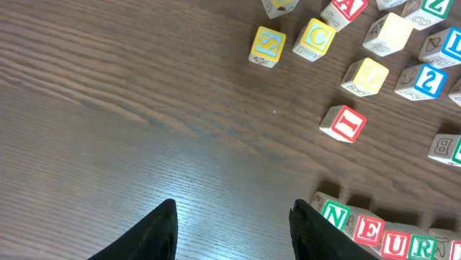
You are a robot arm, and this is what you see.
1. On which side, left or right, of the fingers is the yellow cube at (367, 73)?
Right, no doubt.
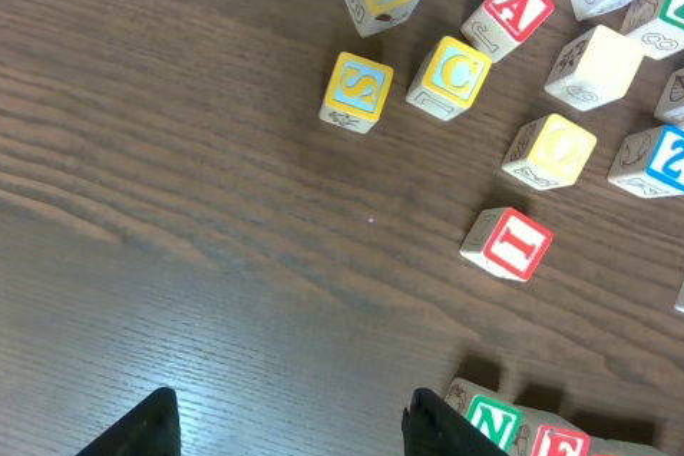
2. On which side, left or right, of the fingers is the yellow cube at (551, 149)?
Right, no doubt.
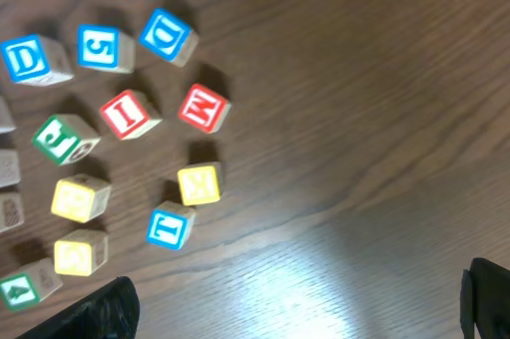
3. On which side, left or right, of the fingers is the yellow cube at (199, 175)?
Left, no doubt.
